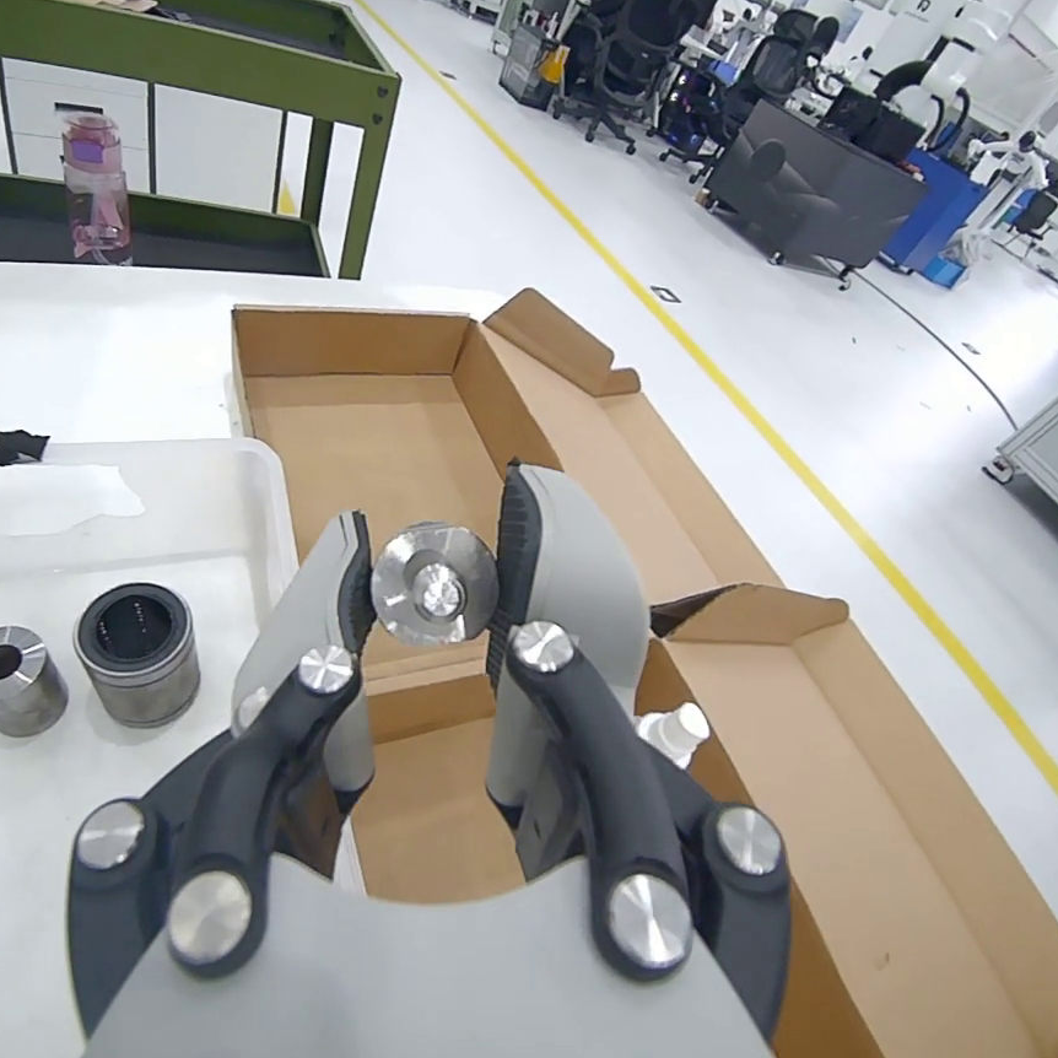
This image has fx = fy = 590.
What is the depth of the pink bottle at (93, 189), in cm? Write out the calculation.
Physical size ≈ 7.6 cm
Opposite edges: (66, 192), (127, 186)
Size in pixels = √((127 - 66)² + (192 - 186)²) = 61 px
Depth = focal length · physical size / size in pixels = 590 · 7.6 / 61 = 73.5 cm
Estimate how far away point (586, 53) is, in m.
3.852
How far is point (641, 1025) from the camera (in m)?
0.050
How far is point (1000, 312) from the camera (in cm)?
471.9
